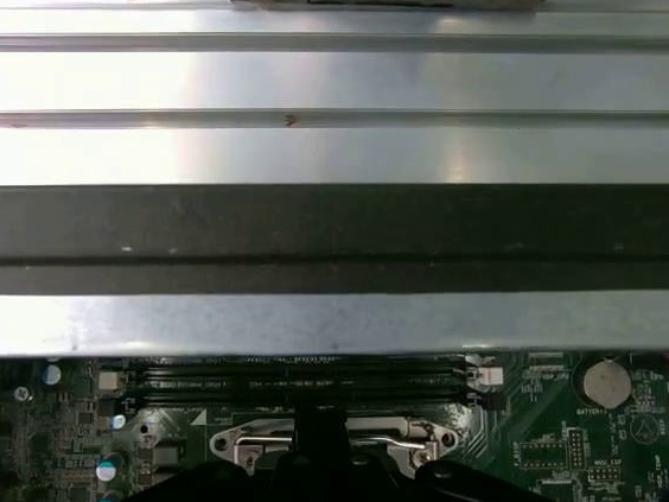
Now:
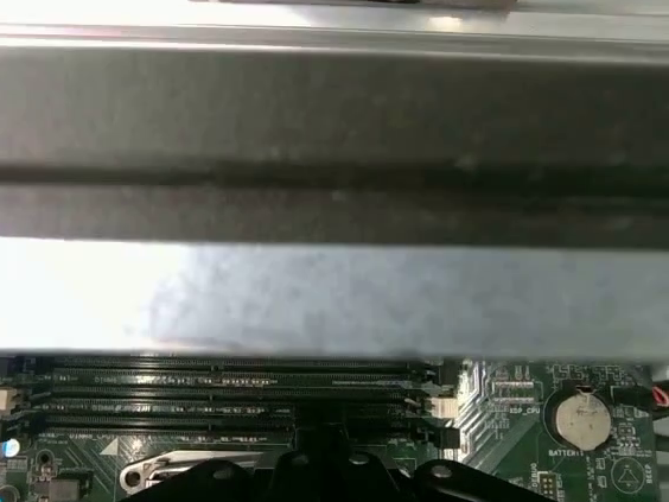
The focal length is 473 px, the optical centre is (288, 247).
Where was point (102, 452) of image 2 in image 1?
[193, 423]
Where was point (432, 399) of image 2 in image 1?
[479, 368]
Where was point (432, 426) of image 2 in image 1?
[479, 392]
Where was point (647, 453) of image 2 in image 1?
[661, 410]
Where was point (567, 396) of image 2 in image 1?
[593, 364]
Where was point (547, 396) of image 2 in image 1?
[575, 364]
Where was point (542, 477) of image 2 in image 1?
[571, 432]
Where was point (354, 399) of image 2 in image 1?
[409, 371]
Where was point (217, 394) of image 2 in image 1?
[291, 370]
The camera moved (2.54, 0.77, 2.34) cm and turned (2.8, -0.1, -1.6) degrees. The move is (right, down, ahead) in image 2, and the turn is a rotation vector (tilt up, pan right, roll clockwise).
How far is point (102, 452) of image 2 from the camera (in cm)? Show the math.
Match in image 1: (193, 423)
Lens distortion: small
With the camera's turn undone = (193, 423) rotated by (-2.8, 0.1, 1.6) degrees = (187, 447)
Shift in x = 187 − 102 = 85 px
Pixels from centre = 187 − 288 = -101 px
Depth = (focal length × move right − pixels from centre × move ahead) ÷ shift = (473 × 2.54 − (-101) × 2.34) ÷ 85 = (1201.42 − (-236.34)) ÷ 85 = 1437.76 ÷ 85 = 16.9 cm
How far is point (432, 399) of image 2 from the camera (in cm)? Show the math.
Match in image 1: (479, 368)
Lens distortion: small
With the camera's turn undone = (479, 368) rotated by (-2.8, 0.1, 1.6) degrees = (479, 398)
Shift in x = 479 − 432 = 47 px
Pixels from centre = 479 − 288 = 191 px
Depth = (focal length × move right − pixels from centre × move ahead) ÷ shift = (473 × 2.54 − 191 × 2.34) ÷ 47 = (1201.42 − 446.94) ÷ 47 = 754.48 ÷ 47 = 16.1 cm
